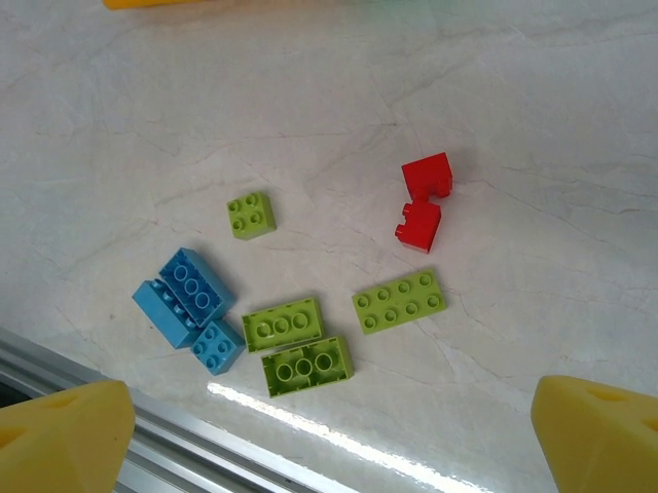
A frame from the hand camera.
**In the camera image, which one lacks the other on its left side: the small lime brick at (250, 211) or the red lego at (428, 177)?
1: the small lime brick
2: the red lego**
1

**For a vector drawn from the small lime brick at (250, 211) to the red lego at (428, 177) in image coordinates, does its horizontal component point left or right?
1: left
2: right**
2

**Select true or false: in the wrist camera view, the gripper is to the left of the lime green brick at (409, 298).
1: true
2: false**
1

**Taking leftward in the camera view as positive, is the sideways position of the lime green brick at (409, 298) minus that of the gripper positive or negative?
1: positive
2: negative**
2

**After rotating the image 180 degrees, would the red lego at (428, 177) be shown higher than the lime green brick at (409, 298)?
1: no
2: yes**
1

